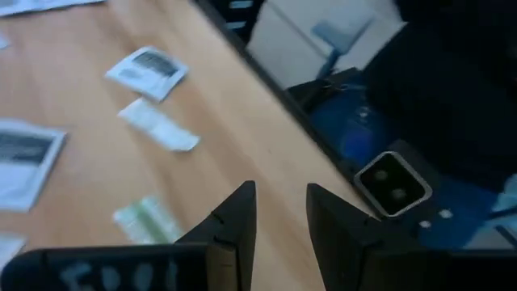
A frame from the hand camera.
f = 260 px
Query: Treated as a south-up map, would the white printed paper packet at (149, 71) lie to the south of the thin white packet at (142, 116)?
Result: Yes
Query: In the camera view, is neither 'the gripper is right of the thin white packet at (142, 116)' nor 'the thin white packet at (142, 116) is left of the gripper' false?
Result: Yes
